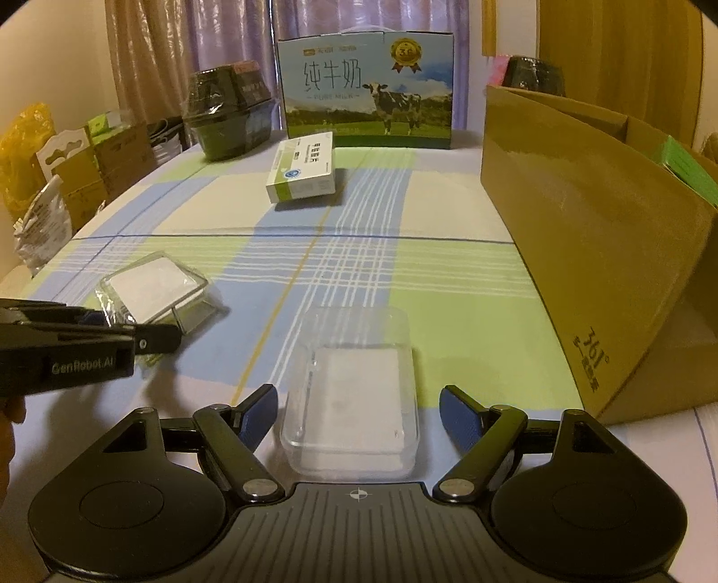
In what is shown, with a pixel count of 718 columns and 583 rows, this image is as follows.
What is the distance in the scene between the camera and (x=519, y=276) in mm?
245

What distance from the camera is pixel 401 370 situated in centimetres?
18.5

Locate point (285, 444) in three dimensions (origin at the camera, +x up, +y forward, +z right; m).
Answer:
(-0.065, 0.154, -0.036)

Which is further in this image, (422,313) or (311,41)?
(311,41)

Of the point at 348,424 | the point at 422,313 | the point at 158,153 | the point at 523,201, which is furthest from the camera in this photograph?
the point at 158,153

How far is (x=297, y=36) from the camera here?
1.059m

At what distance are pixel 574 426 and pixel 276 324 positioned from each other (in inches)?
7.31

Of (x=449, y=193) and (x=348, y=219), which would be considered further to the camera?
(x=449, y=193)

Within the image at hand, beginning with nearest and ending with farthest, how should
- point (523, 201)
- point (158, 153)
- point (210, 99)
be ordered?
point (523, 201) < point (210, 99) < point (158, 153)

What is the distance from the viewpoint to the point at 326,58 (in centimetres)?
40.7

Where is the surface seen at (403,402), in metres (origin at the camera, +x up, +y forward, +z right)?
(-0.047, 0.169, 0.023)

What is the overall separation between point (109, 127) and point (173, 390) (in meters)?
1.438

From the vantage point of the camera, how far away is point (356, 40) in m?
0.381

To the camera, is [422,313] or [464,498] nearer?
[464,498]

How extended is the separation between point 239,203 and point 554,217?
1.104 feet

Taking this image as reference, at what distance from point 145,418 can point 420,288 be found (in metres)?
0.199

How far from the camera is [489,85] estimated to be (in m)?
0.287

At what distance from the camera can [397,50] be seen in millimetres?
385

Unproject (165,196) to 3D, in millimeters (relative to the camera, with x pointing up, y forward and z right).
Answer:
(173, 428, -291)

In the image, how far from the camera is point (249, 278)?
10.27 inches

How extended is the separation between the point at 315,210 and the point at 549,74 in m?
0.396

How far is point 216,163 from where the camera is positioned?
51.4cm

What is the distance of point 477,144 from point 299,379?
527mm
